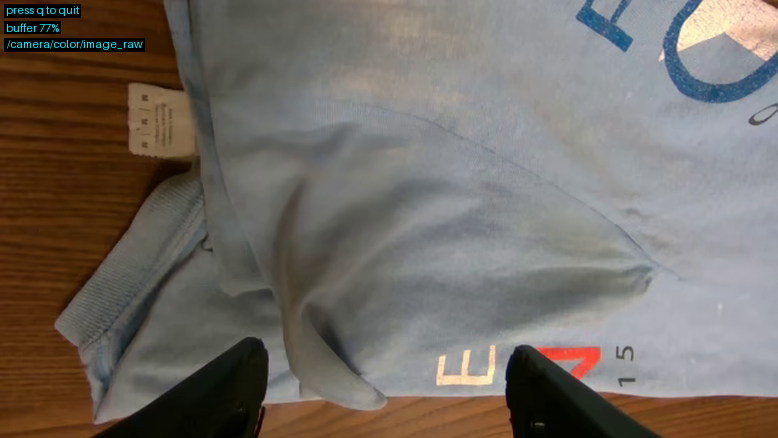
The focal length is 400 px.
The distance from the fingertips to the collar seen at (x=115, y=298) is 13.6 centimeters.
